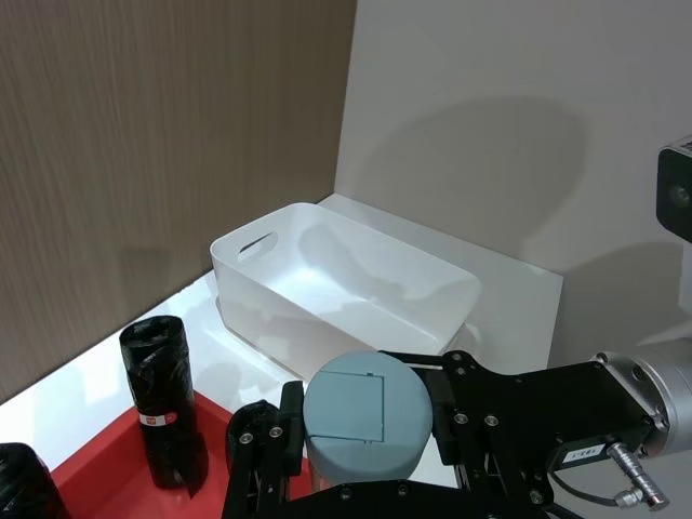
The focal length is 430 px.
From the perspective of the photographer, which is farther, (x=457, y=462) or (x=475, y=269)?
(x=475, y=269)

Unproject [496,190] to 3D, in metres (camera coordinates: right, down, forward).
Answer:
(0.261, -0.110, 0.744)

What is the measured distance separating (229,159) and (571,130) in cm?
51.6

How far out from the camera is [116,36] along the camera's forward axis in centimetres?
39.7

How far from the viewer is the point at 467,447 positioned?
14.9cm

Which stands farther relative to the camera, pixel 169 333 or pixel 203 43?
pixel 203 43

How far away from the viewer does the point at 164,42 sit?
1.453ft

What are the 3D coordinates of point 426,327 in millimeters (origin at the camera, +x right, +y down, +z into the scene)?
(110, 102, 593)

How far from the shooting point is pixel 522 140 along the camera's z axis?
0.690 metres

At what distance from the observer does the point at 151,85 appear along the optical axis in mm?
448

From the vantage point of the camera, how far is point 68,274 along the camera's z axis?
44.0cm

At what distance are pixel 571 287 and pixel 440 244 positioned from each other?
23.8 cm

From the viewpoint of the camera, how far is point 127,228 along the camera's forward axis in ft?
1.588

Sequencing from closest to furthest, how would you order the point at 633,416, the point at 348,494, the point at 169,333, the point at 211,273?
the point at 348,494, the point at 633,416, the point at 169,333, the point at 211,273

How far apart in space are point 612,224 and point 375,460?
67.1 centimetres

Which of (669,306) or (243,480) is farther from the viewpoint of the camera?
(669,306)

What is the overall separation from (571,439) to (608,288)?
62.2 cm

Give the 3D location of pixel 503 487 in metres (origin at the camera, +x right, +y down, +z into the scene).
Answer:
(0.051, 0.077, 0.139)

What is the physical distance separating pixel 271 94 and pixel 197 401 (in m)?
0.441

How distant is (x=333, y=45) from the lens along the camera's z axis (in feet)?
2.365

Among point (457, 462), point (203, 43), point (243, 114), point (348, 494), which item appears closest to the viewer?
point (348, 494)

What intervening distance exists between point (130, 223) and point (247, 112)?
221 millimetres

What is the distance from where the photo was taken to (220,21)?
1.622 feet
